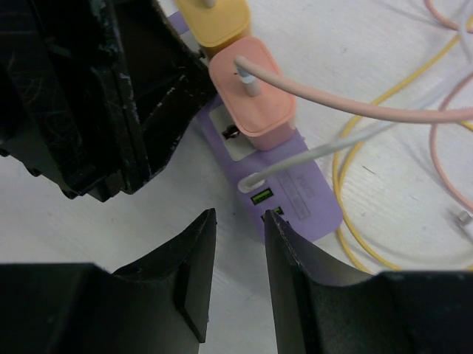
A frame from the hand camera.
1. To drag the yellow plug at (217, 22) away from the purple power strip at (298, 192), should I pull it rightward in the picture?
no
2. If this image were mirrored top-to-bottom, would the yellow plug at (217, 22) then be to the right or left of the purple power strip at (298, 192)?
left
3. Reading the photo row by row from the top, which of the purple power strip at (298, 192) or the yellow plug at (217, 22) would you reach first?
the yellow plug
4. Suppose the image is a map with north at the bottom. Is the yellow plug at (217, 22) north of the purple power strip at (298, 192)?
no
